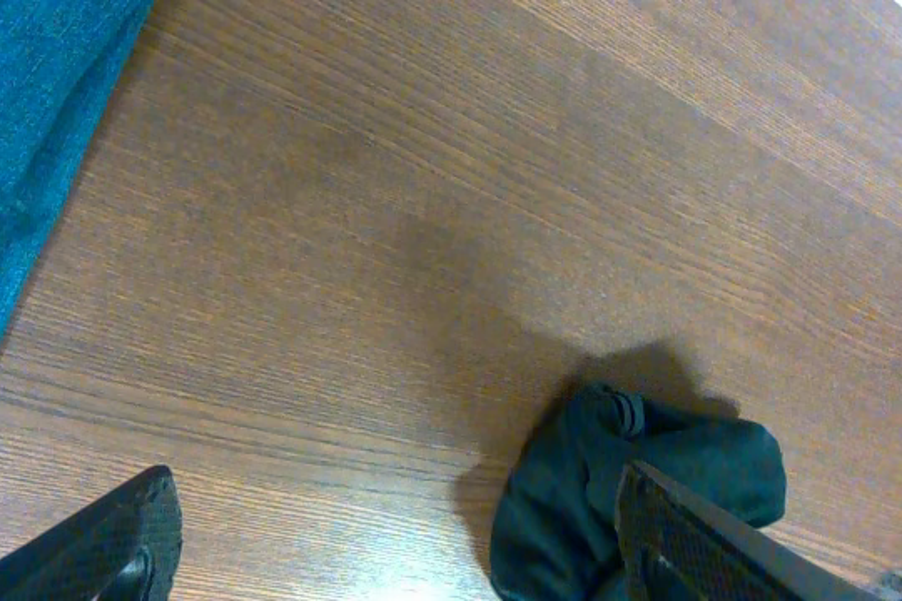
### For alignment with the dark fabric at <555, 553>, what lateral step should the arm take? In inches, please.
right by 3.1 inches

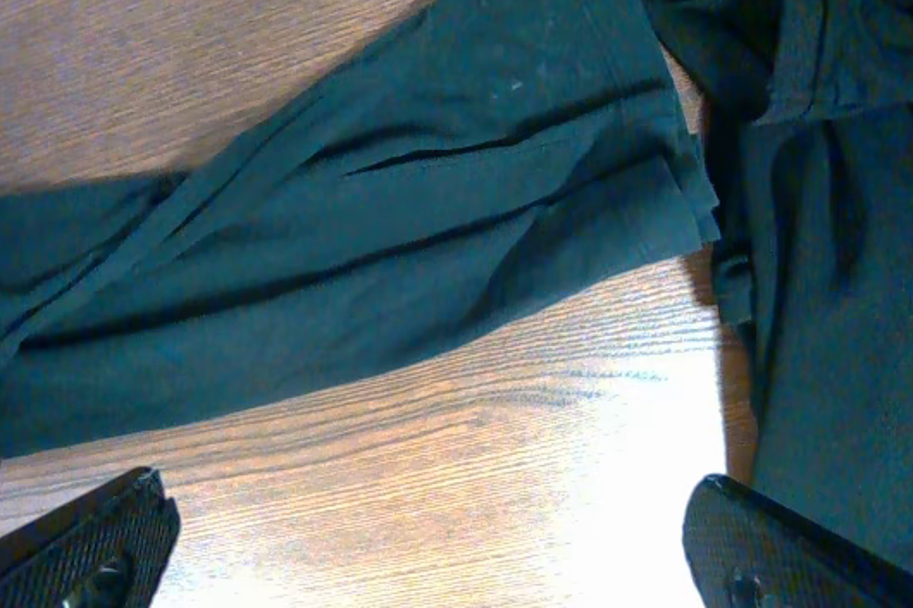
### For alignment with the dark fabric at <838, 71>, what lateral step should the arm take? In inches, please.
right by 6.2 inches

